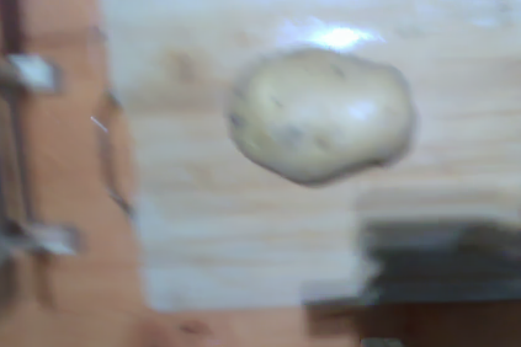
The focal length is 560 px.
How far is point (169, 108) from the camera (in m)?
0.41
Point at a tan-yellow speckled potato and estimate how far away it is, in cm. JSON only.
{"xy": [320, 108], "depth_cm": 34.1}
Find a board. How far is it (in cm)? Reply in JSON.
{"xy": [249, 235], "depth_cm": 42.4}
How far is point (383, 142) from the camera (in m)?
0.35
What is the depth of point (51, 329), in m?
0.47
